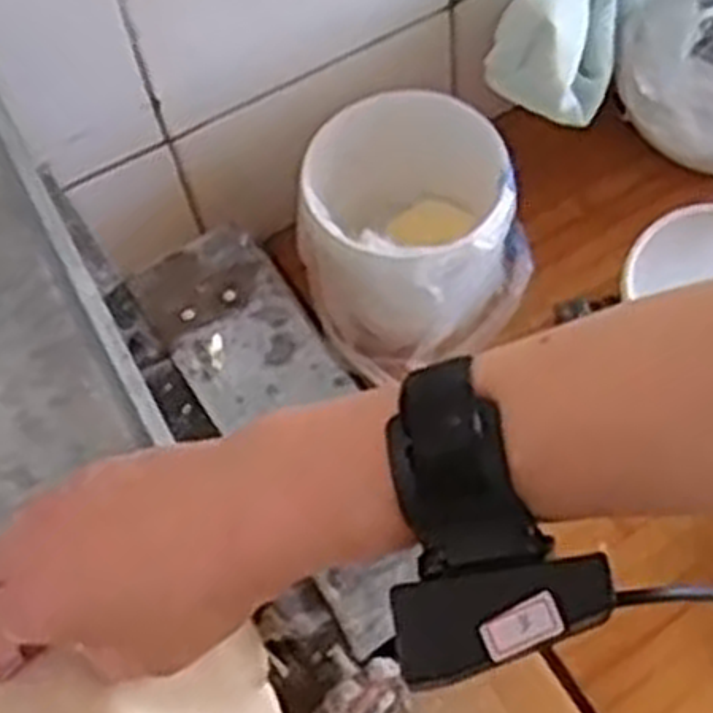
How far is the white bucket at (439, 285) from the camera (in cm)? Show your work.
Endpoints: (395, 90), (395, 382)
True size ≈ 18.7 cm
Size in pixels = 382 - 90 = 292 px
Focal length ≈ 1210 px
Depth = focal length × true size / size in pixels = 1210 × 18.7 / 292 = 77.5 cm
